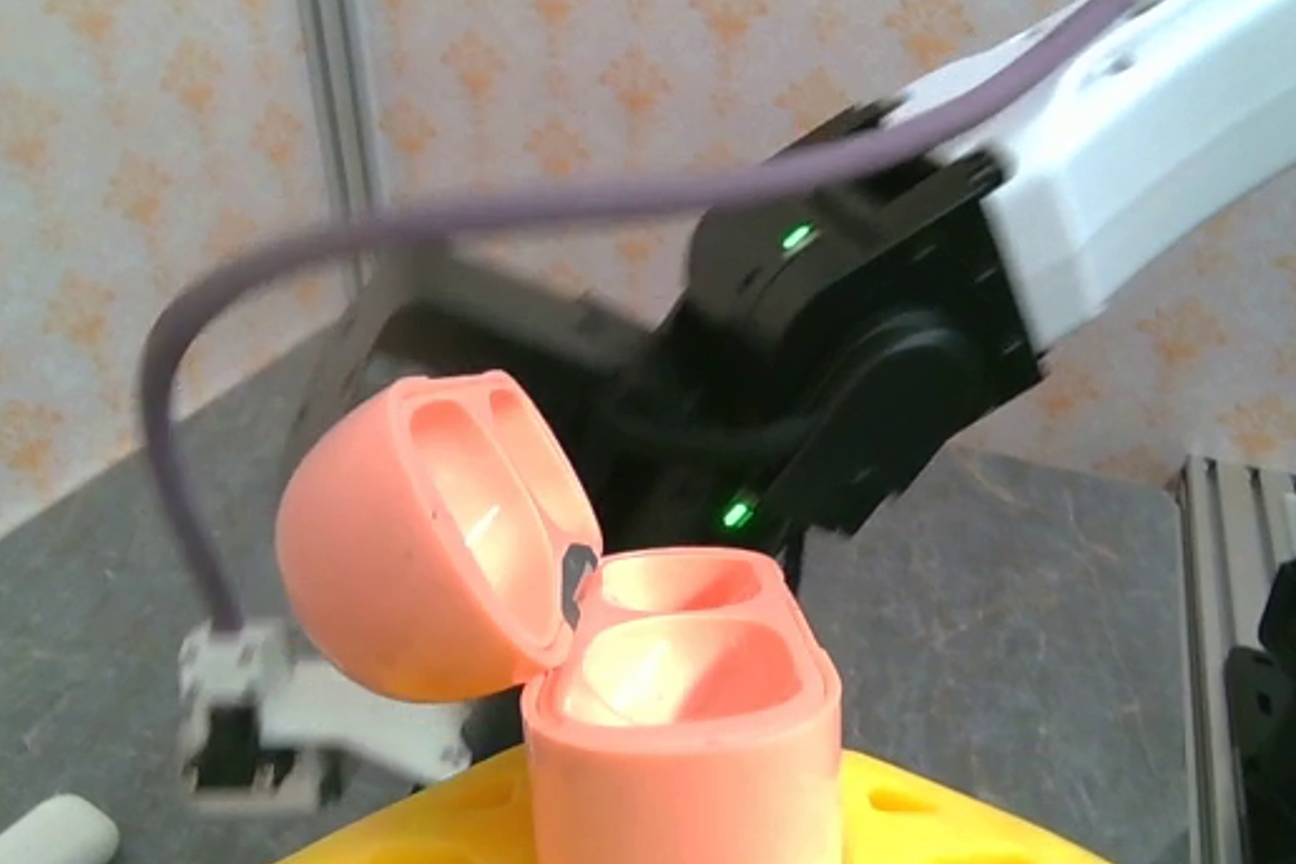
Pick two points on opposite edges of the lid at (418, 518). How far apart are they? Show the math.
Actual span ≈ 2.0 cm
Endpoints: (352, 410), (521, 684)
Span in pixels = sqrt((521 - 352)^2 + (684 - 410)^2) = 322 px
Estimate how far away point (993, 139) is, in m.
0.216
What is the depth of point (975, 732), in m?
0.517
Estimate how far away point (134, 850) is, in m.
0.443
